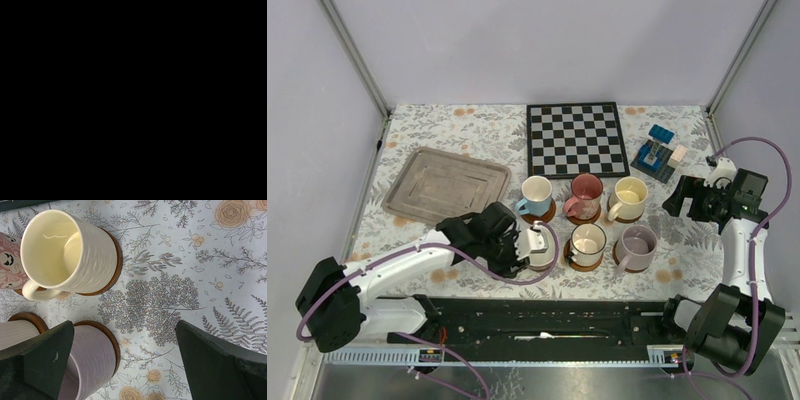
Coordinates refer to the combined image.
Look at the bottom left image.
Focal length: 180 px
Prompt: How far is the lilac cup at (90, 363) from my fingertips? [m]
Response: 0.097 meters

